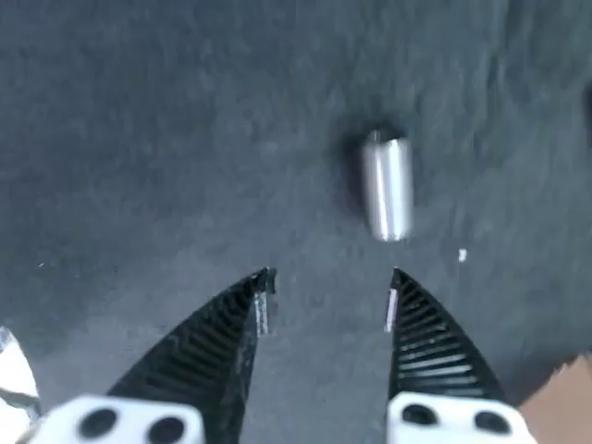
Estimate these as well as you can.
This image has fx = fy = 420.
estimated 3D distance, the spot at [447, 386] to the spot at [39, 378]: 22.3 centimeters
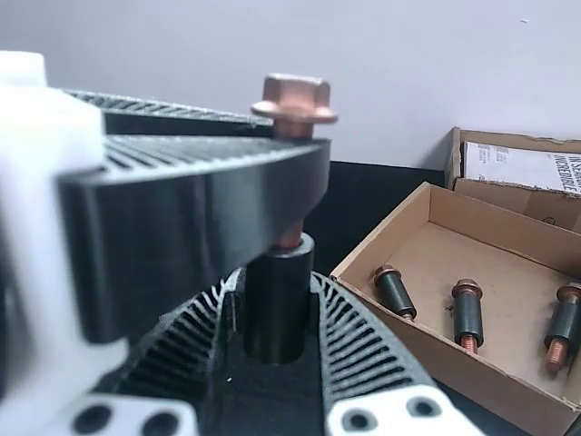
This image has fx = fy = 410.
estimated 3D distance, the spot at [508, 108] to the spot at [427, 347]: 28.5 centimeters
